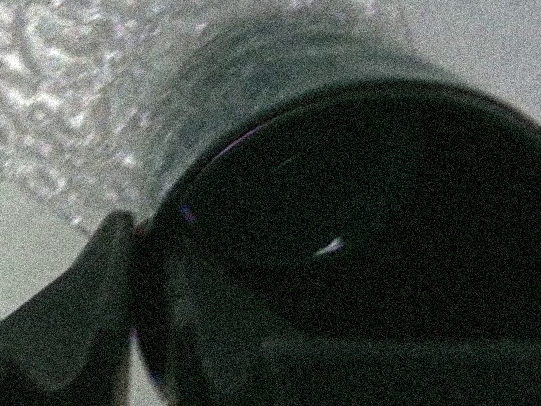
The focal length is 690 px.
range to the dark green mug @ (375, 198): 21.3 centimeters.
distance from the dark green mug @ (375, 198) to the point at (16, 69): 11.3 centimeters.
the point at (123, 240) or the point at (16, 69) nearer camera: The point at (123, 240).
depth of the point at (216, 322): 8.8 centimeters.
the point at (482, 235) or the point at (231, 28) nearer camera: The point at (482, 235).
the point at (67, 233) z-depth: 21.8 centimeters.
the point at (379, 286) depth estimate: 19.7 centimeters.
